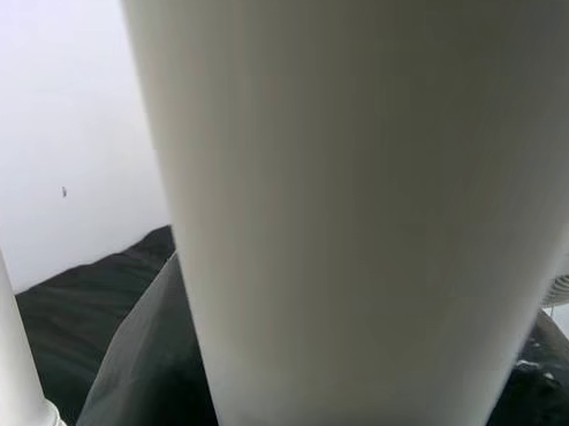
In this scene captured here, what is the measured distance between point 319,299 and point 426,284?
0.013 metres

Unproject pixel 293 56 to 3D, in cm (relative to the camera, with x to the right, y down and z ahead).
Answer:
(0.1, -1.5, 4.5)

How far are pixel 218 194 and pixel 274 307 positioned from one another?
0.016 m

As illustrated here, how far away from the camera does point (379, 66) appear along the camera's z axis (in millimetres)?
44

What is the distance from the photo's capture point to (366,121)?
4.6 centimetres

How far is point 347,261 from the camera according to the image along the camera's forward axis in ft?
0.178

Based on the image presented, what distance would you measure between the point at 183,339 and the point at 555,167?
0.053 metres

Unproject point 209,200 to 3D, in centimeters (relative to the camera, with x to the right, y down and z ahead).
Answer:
(-0.9, -0.2, 5.8)

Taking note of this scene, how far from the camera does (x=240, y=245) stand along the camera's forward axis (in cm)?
5.8

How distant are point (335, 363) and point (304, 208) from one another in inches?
0.91

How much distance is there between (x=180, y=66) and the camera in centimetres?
5.1

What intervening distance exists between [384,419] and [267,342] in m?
0.021

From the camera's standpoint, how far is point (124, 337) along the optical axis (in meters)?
0.069

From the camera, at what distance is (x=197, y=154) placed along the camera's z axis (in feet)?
0.182

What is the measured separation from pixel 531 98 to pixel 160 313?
0.056 m

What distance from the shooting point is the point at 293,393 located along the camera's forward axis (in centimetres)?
6.5

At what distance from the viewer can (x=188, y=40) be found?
0.161 ft

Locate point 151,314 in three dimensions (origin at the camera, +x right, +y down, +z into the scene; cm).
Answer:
(-2.0, 1.5, 7.0)
